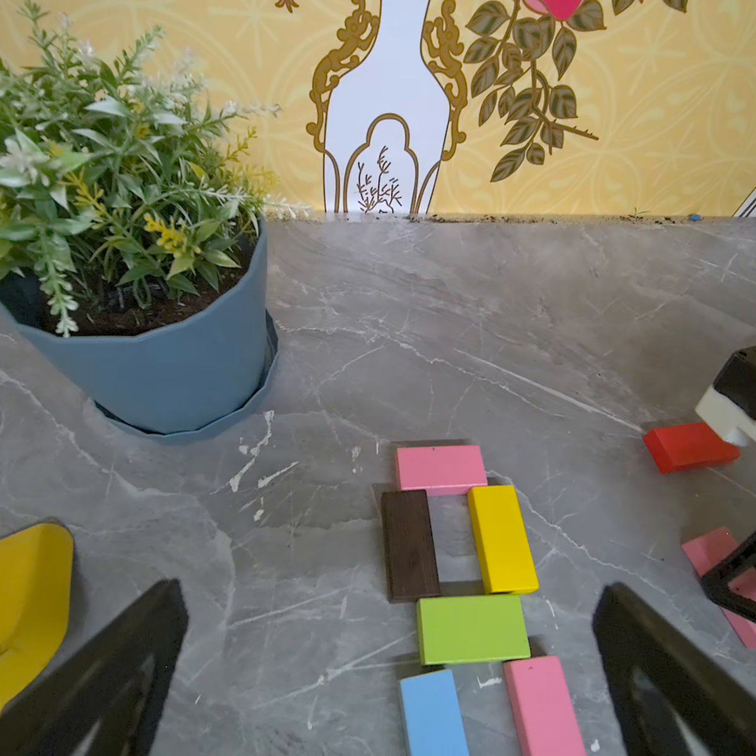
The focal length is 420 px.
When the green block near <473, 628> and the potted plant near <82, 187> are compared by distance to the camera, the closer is the potted plant.
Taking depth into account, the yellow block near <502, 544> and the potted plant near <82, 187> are 11 inches apart.
